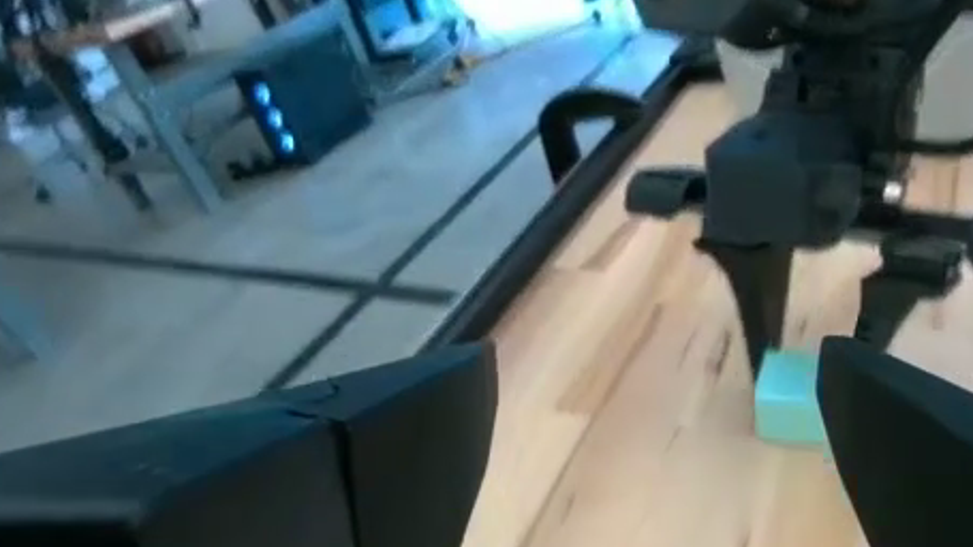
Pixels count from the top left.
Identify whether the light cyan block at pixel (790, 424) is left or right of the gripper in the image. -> The light cyan block at pixel (790, 424)? right.
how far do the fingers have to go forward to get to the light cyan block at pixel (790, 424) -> Roughly 0.158m.
